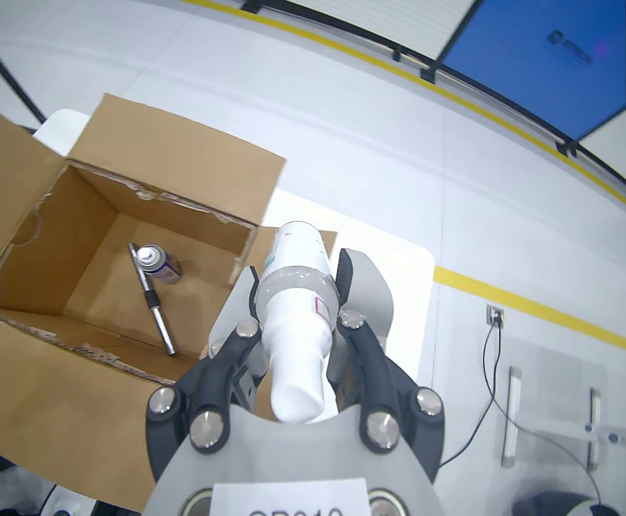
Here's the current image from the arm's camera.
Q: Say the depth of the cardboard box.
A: Roughly 33.1 centimeters from the viewpoint.
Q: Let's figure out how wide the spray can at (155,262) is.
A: My estimate is 4.2 centimeters.
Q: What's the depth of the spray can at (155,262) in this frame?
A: I'd say 36.0 centimeters.
